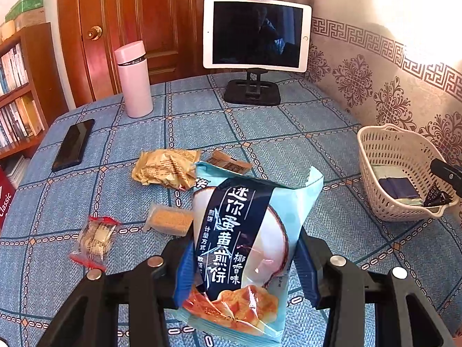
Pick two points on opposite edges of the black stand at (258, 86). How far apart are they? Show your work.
Physical size ≈ 13.6 cm
Opposite edges: (227, 84), (278, 88)
Size in the image = √((278 − 227)² + (88 − 84)²) = 51 px
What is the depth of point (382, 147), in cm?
31.0
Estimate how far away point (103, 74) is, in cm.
80.7
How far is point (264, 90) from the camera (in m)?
0.528
